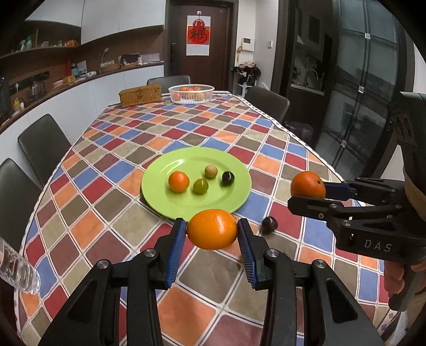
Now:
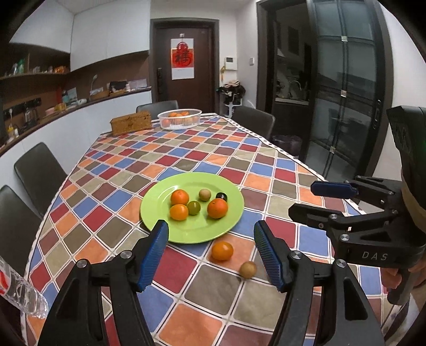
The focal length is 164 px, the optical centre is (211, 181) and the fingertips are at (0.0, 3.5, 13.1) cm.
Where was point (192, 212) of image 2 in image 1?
[196, 188]
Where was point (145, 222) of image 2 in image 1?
[145, 195]
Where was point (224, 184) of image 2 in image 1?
[232, 162]
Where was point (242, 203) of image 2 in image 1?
[249, 184]
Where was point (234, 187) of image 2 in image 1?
[242, 166]
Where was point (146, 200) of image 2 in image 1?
[148, 172]
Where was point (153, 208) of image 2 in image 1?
[155, 182]
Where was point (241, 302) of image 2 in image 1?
[238, 291]
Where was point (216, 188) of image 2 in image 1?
[223, 166]
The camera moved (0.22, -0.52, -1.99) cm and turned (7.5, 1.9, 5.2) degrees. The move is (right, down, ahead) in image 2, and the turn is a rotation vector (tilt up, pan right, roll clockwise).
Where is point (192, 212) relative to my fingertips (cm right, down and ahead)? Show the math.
Match in image 1: (196, 188)
Lens distortion: small
Corrected for the turn = (196, 188) rotated by (-7.5, -1.9, -5.2) degrees = (192, 211)
Shift in y = 211 − 212 = -1 px, too small to triangulate
Depth ≈ 32.0 cm
Right of the camera ≈ -3.6 cm
Down from the camera ≈ 6.2 cm
Offset = (right, down, depth) − fingertips = (-3.6, 6.2, 32.0) − (0.0, 3.5, 13.1) = (-3.6, 2.7, 18.9) cm
Would closing now pinch that exact spot? no
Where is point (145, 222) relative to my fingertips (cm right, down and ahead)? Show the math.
Match in image 1: (145, 195)
Lens distortion: small
Corrected for the turn = (145, 195) rotated by (-7.5, -1.9, -5.2) degrees = (140, 224)
Shift in x = 140 − 145 = -5 px, too small to triangulate
Depth ≈ 29.0 cm
Right of the camera ≈ -12.6 cm
Down from the camera ≈ 7.9 cm
Offset = (right, down, depth) − fingertips = (-12.6, 7.9, 29.0) − (0.0, 3.5, 13.1) = (-12.6, 4.4, 15.9) cm
Would closing now pinch that exact spot? no
